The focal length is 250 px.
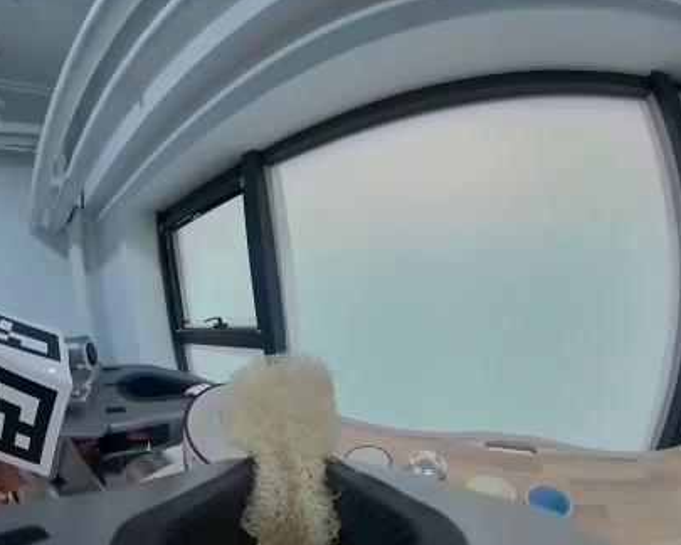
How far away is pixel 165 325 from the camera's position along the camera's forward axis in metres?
1.48

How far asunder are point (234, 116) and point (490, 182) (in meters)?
0.90

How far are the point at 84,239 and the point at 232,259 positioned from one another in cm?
144.1

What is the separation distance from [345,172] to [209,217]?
2.719 ft

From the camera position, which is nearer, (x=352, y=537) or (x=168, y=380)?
(x=352, y=537)

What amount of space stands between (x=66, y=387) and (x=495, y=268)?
984 mm

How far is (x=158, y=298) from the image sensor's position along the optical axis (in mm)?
1464

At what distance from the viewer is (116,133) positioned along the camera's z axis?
895 mm

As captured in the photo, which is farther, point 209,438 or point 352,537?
point 209,438

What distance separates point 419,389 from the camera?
90.6 centimetres

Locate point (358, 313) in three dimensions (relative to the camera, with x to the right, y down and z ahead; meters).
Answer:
(0.076, 0.163, 1.021)

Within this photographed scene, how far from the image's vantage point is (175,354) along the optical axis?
4.951 ft

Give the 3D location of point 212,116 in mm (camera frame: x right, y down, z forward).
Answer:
(-463, -636, 885)

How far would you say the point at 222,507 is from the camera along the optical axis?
0.176 feet

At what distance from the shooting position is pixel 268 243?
1136 mm

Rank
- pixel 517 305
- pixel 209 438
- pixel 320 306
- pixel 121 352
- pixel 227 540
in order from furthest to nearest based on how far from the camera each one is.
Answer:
pixel 121 352, pixel 320 306, pixel 517 305, pixel 209 438, pixel 227 540

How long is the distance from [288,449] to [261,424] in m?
0.02

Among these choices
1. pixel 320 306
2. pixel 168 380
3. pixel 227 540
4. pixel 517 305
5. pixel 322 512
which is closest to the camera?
pixel 227 540

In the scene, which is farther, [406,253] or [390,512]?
[406,253]

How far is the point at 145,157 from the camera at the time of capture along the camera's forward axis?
3.621ft

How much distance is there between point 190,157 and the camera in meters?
1.02

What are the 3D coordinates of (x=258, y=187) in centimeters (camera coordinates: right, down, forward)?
(-35.8, -39.6, 112.2)

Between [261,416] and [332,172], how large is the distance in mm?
1086
